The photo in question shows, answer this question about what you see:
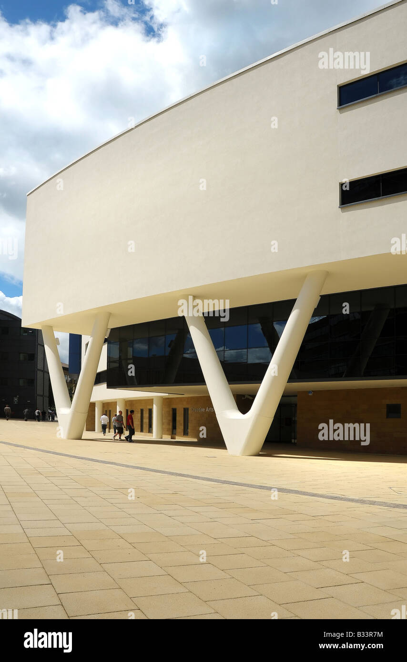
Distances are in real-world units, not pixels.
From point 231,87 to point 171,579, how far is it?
21516mm

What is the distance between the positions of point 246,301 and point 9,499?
18.2 meters

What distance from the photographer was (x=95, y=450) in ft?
74.4

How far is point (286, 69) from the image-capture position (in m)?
20.9

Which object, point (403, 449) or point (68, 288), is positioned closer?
point (403, 449)

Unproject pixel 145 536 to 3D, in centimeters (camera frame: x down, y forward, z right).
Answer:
(250, 679, -71)

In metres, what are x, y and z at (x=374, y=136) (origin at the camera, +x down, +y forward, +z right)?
(-6.43, 18.52, 5.65)

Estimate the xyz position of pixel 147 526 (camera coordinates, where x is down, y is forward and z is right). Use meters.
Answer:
(2.59, 7.38, -0.74)

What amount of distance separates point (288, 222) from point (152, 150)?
9.00m

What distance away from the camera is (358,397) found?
27609mm

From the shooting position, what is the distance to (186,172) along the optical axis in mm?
24172

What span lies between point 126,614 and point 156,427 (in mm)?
37293

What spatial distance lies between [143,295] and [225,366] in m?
6.05

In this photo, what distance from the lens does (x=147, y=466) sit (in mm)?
15984

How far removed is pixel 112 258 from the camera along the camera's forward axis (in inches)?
1087

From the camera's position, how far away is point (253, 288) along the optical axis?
23.4m

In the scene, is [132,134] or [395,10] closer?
[395,10]

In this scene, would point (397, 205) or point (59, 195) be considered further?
point (59, 195)

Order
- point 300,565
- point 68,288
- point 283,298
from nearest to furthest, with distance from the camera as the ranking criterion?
point 300,565 → point 283,298 → point 68,288

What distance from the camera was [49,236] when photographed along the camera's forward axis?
3266cm

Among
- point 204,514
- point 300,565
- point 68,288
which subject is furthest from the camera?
point 68,288

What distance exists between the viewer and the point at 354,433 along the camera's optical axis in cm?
2775

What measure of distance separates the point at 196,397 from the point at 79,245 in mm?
14961
